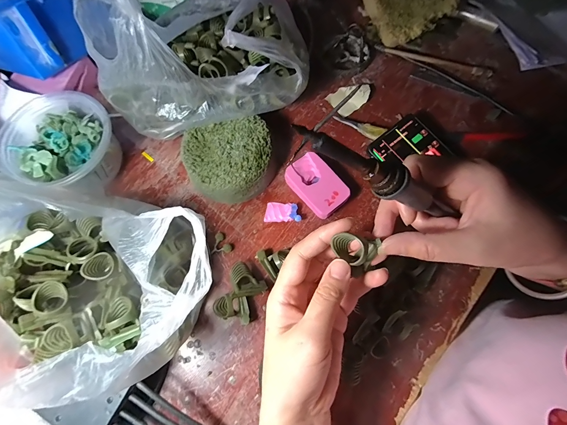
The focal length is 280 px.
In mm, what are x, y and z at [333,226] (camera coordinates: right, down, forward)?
(38, 11, 213)

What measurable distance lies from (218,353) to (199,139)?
0.229m

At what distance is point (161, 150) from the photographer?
1.182ft

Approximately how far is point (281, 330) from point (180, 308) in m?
0.072

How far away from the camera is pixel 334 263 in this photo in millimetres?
210

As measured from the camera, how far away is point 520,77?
14.51 inches

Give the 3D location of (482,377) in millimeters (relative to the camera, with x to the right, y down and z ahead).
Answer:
(148, 123, 209)

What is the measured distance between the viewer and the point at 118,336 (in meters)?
0.235

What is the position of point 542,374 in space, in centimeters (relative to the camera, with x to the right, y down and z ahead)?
(16.8, 10.5, 18.1)

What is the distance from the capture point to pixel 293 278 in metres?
0.214

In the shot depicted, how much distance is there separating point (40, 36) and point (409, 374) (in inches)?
20.85

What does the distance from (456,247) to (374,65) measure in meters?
0.304

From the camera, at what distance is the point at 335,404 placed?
0.866 feet

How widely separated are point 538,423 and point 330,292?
0.481 feet

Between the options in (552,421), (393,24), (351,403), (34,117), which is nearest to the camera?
(552,421)

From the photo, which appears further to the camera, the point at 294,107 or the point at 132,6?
the point at 294,107

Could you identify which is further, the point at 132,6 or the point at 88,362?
the point at 132,6

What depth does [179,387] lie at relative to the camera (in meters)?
0.279

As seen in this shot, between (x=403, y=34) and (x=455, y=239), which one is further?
(x=403, y=34)

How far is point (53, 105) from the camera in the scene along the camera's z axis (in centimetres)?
32.7

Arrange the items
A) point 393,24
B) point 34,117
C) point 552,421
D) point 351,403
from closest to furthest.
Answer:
point 552,421, point 351,403, point 34,117, point 393,24

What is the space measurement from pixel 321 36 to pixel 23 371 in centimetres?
44.8

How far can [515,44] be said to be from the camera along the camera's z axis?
34.3 centimetres
